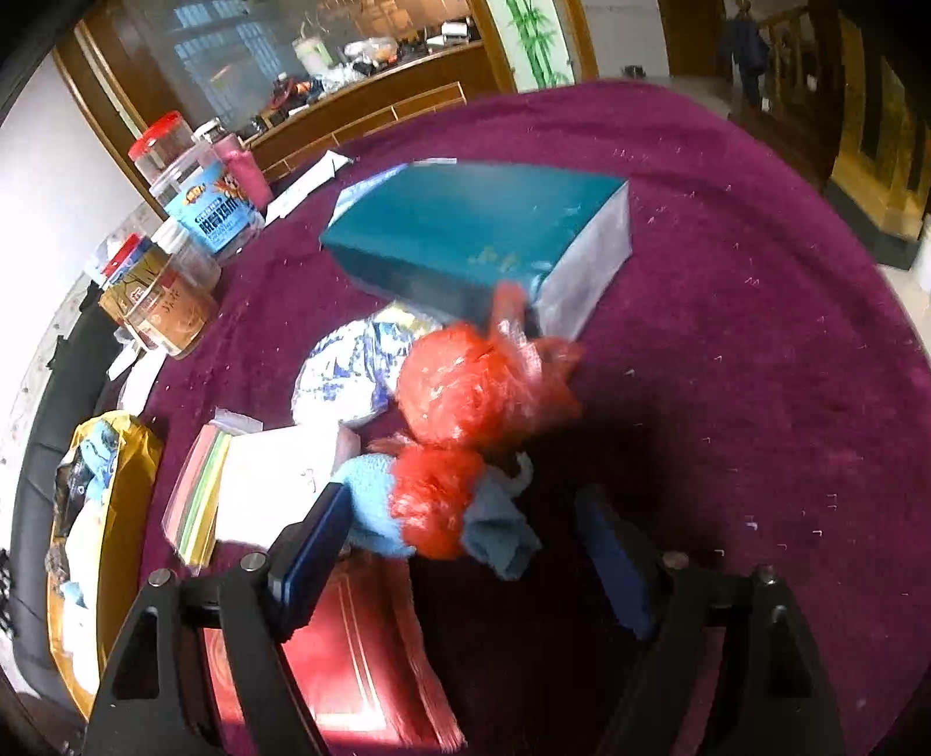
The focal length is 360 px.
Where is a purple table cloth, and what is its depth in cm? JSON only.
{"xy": [751, 381], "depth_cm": 11.6}
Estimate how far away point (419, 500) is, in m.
0.101
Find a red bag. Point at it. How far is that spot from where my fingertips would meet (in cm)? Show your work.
Where the fingertips would meet: pixel (467, 489), depth ≈ 12.9 cm
Red bag: pixel (466, 389), depth ≈ 11.8 cm
Forward = object depth - fingertip depth = 11.8 - 12.9 = -1.1 cm
Right of the fingertips ≈ 0.0 cm
Down from the fingertips ≈ -3.7 cm
Distance = sqrt(forward^2 + right^2 + down^2) = sqrt((-1.1)^2 + 0.0^2 + (-3.7)^2) = 3.9 cm
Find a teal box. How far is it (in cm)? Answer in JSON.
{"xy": [428, 234], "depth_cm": 14.1}
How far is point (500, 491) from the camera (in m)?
0.106
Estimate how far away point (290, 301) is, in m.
0.252
